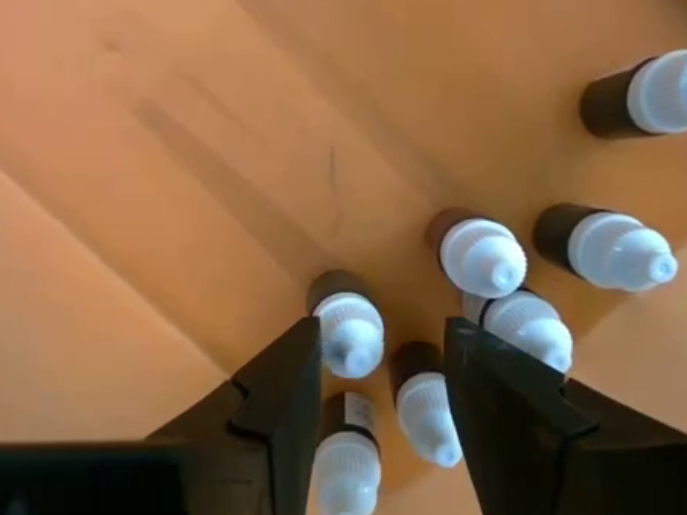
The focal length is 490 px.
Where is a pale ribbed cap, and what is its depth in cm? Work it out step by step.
Location: (622, 256)
Endpoints: (568, 244), (675, 260)
Span in pixels = sqrt((675 - 568)^2 + (260 - 244)^2) = 108 px
Real span: about 2.4 cm
Depth = focal length * real span / span in pixels = 490 * 2.4 / 108 = 10.9 cm
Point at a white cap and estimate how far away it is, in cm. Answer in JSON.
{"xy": [482, 255], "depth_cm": 11.0}
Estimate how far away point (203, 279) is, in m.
0.152
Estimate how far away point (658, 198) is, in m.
0.146
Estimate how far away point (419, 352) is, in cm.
14.9
